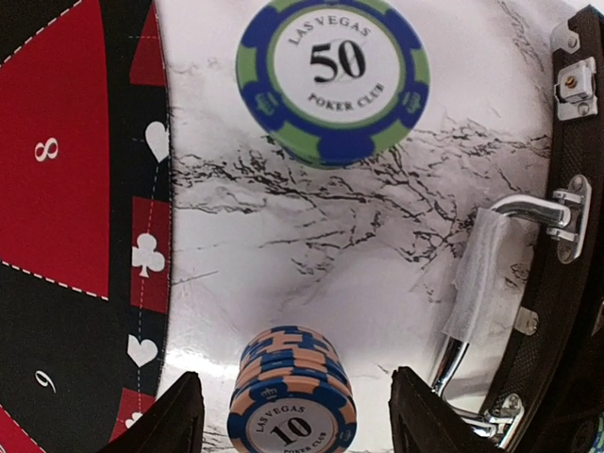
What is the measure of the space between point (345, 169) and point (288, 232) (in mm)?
31

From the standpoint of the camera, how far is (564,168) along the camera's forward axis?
0.351 ft

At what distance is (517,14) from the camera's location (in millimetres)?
111

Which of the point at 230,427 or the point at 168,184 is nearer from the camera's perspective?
the point at 230,427

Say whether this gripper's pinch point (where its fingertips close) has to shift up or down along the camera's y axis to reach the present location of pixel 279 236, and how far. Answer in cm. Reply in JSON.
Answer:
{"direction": "up", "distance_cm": 4.7}

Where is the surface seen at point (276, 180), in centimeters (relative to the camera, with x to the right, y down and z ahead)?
(-0.6, -1.5, 11.5)

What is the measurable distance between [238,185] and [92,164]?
59 millimetres

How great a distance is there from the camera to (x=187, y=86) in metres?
0.110

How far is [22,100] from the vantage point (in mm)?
103

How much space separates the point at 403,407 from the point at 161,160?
11.4 centimetres

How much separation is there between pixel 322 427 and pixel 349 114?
0.086 meters

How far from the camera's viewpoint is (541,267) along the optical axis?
0.115m

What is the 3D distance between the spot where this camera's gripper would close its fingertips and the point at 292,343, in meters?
0.016

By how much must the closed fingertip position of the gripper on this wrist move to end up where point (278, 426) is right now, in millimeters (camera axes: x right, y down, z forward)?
(-6, 8, -9)

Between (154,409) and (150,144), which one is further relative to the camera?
(150,144)

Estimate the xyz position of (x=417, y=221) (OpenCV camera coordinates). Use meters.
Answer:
(0.047, -0.001, 0.118)

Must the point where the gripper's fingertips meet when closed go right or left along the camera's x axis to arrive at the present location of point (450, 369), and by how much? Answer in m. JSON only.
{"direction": "right", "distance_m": 0.063}

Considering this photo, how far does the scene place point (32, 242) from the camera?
110 millimetres

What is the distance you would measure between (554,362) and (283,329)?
111 millimetres

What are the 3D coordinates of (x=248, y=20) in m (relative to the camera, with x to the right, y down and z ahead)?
(-0.018, -0.079, 0.108)

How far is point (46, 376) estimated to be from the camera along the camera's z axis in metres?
0.116

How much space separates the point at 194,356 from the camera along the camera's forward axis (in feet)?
0.392

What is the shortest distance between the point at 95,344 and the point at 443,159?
162mm

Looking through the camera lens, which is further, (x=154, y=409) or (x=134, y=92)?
(x=134, y=92)

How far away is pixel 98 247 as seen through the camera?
112mm
